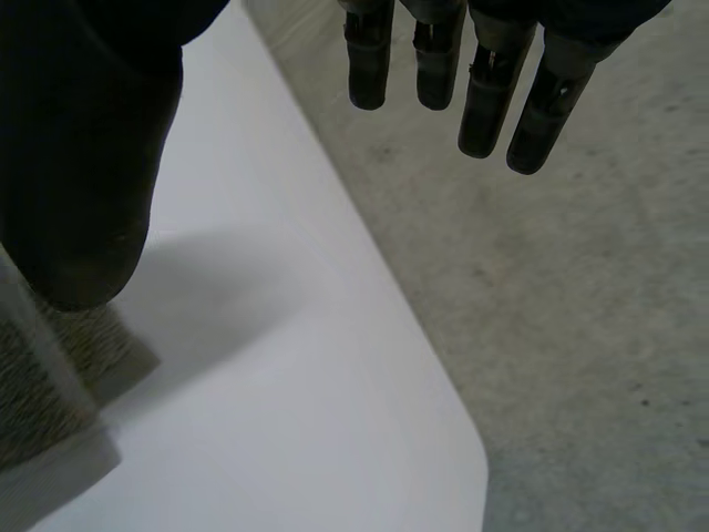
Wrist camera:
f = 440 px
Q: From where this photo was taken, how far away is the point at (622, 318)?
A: About 51.8 cm.
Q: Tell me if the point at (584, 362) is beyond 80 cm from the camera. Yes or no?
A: No.
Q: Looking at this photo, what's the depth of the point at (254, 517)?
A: About 24.1 cm.
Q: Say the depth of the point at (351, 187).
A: About 60.7 cm.
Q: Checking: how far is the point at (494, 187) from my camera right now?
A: About 54.0 cm.
